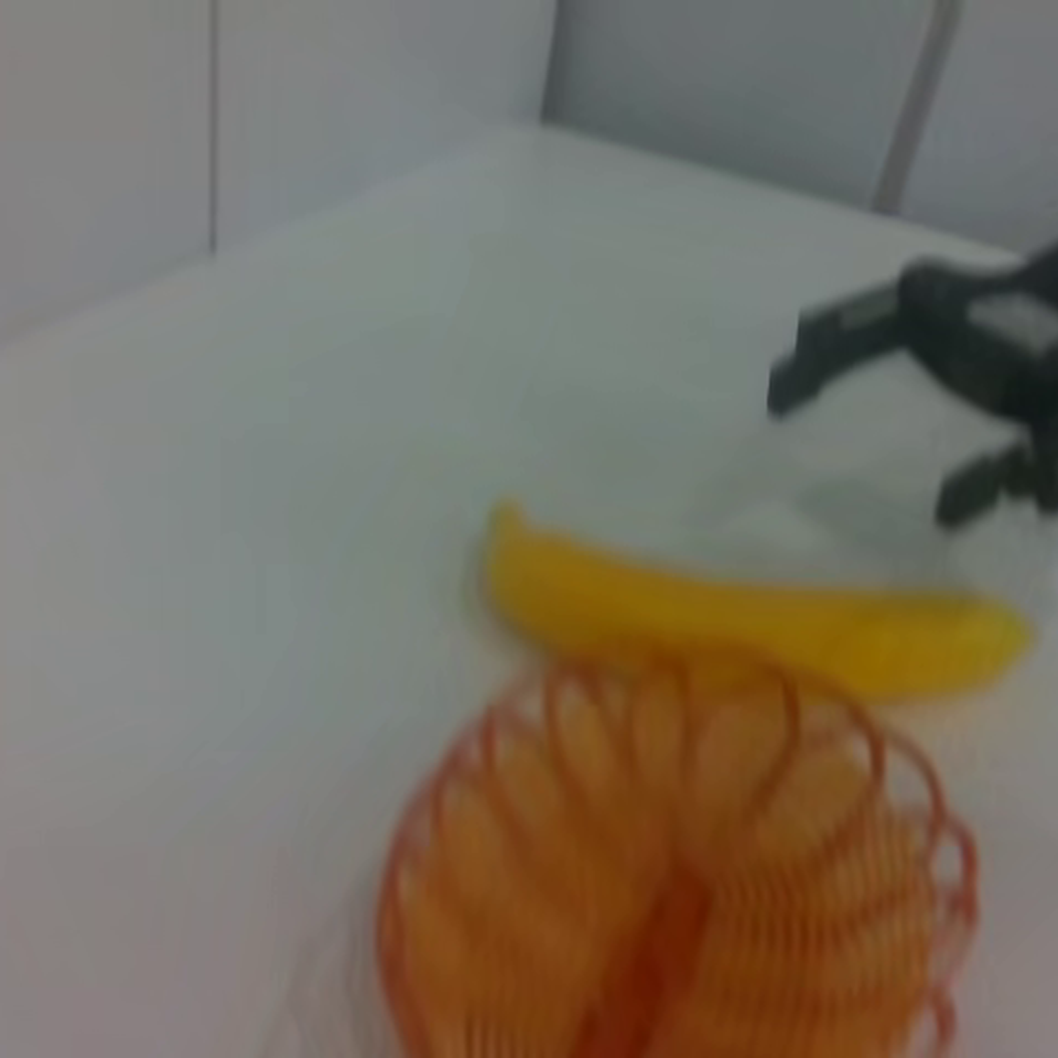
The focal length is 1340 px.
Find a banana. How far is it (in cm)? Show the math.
Position in the image: (750, 620)
Edges: (484, 567), (1003, 672)
Span in the image = √((1003 − 484)² + (672 − 567)²) = 530 px
Physical span ≈ 17.4 cm
Distance from the camera = focal length × physical span / span in the image = 1340 × 17.4 / 530 = 44.0 cm
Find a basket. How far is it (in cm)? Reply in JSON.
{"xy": [684, 884], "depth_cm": 35.0}
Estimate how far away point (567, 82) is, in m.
0.94
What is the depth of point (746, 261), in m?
0.77
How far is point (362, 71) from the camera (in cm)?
74.1
